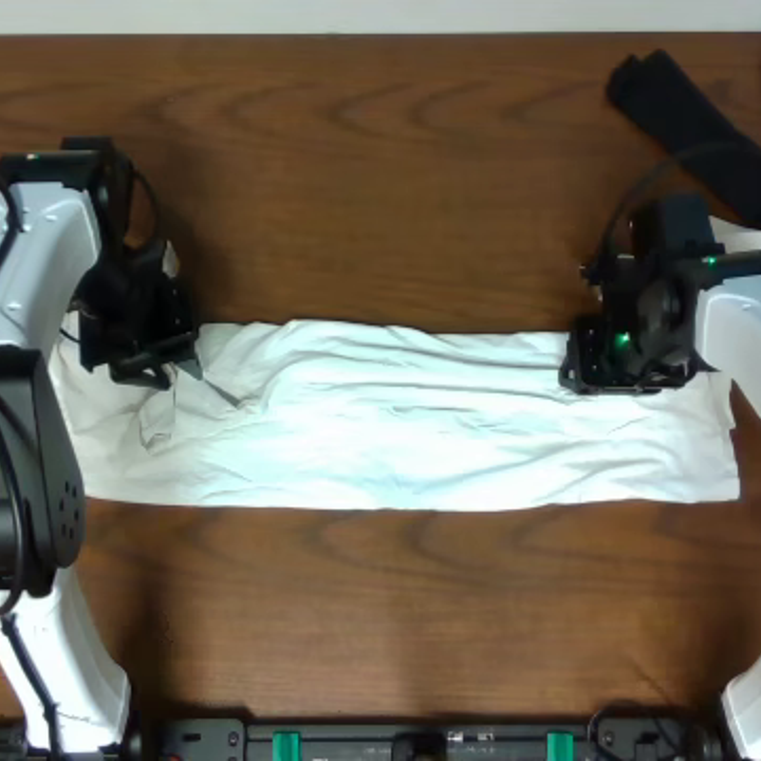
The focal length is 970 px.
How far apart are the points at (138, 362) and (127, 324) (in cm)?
4.4
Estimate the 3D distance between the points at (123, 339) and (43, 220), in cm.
19.1
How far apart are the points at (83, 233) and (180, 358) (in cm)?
19.3
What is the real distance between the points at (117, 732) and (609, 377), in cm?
48.4
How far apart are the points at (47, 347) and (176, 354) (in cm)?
23.5
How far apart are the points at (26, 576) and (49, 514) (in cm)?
4.3
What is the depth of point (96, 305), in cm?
74.4
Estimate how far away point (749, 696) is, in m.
0.656
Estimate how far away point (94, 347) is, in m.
0.807
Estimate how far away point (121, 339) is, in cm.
78.4
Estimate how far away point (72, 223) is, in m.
0.619
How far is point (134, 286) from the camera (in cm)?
75.7
